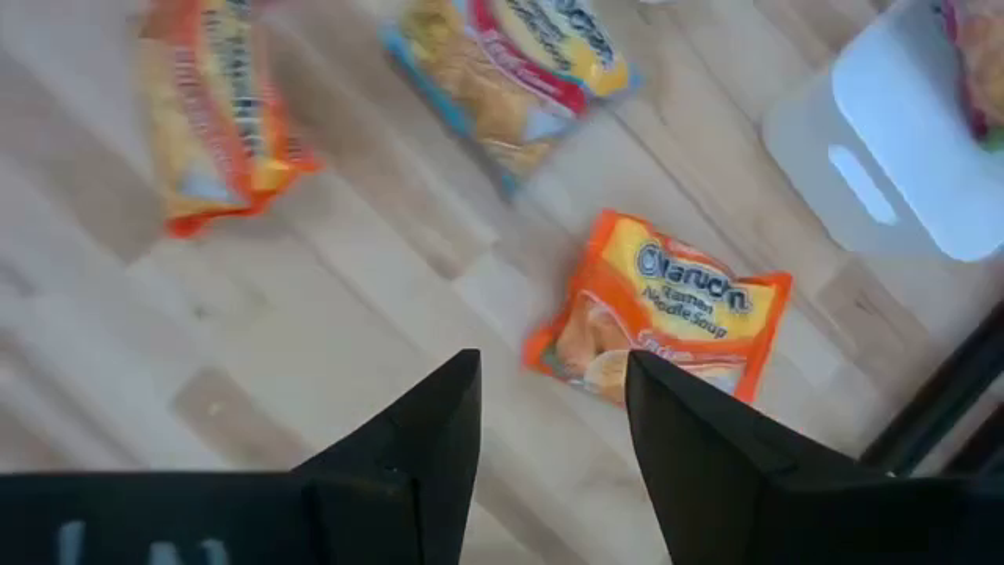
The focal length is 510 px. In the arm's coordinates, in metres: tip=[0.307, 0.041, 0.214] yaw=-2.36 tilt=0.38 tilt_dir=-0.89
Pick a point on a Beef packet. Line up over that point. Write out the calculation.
Beef packet: at (513, 63)
Spot straight below the gripper: (511, 320)
Error right in the picture ≈ 0.000 m
Error up in the picture ≈ 0.152 m
Picture right, in the arm's axes = (cos(yaw), sin(yaw)) = (cos(-2.36), sin(-2.36)) = (-0.710, -0.704)
Picture up, in the arm's axes = (-sin(yaw), cos(yaw)) = (0.704, -0.710)
Move = error right × picture right + error up × picture up = 0.000 × (-0.710, -0.704) + 0.152 × (0.704, -0.710) = (0.107, -0.108) m
Target = tip + move = (0.307, 0.041) + (0.107, -0.108) = (0.414, -0.067) m
Length of the move = √(0.107² + (-0.108)²) = 0.152 m
Already lined up (within 0.02 m)? 0.152 ≥ 0.02, so no
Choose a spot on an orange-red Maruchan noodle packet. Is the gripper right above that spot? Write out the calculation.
Orange-red Maruchan noodle packet: at (661, 300)
Spot straight below the gripper: (511, 320)
Error right in the picture ≈ 0.089 m
Error up in the picture ≈ 0.013 m
Picture right, in the arm's axes = (cos(yaw), sin(yaw)) = (cos(-2.36), sin(-2.36)) = (-0.710, -0.704)
Picture up, in the arm's axes = (-sin(yaw), cos(yaw)) = (0.704, -0.710)
Move = error right × picture right + error up × picture up = 0.089 × (-0.710, -0.704) + 0.013 × (0.704, -0.710) = (-0.054, -0.072) m
Target = tip + move = (0.307, 0.041) + (-0.054, -0.072) = (0.253, -0.031) m
Length of the move = √((-0.054)² + (-0.072)²) = 0.090 m
Lined up (within 0.02 m)? 0.090 ≥ 0.02, so no
